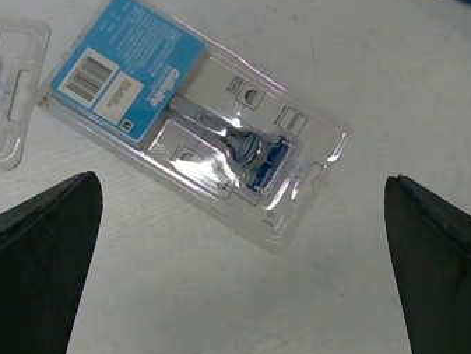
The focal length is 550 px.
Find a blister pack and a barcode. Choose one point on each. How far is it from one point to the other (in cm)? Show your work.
Blister pack: at (148, 87), depth ≈ 35.6 cm
Barcode: at (92, 72), depth ≈ 35.3 cm
Difference in the image plane ≈ 3.7 cm
Depth difference = 35.6 − 35.3 = 0.3 cm
Distance = √(difference in the image plane² + depth difference²) = √(3.7² + 0.3²) = 3.7 cm
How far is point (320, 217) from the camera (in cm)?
37.5
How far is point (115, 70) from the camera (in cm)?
35.5
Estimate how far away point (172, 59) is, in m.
0.361
